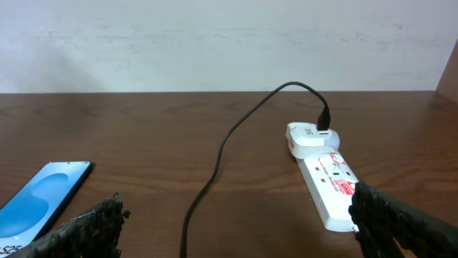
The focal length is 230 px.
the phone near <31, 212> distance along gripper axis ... 0.14 m
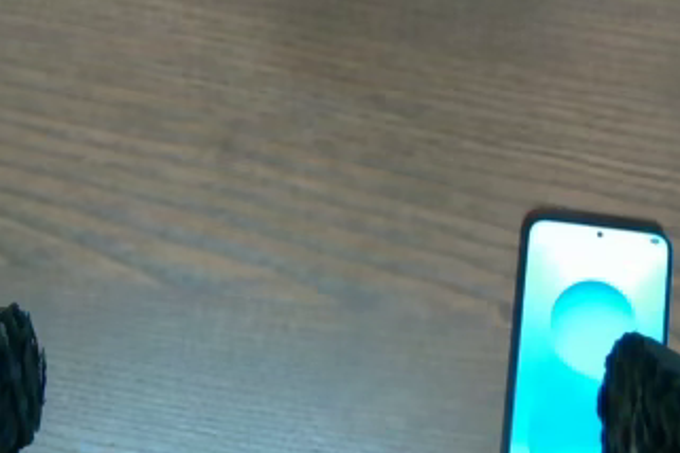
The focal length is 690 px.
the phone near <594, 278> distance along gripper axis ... 0.21 m
